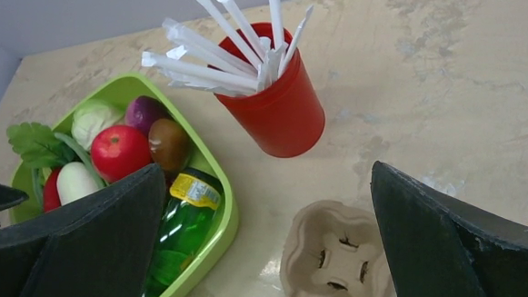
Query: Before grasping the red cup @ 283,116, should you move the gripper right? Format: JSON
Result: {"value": true}
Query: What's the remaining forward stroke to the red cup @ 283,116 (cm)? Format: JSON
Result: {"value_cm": 19.0}
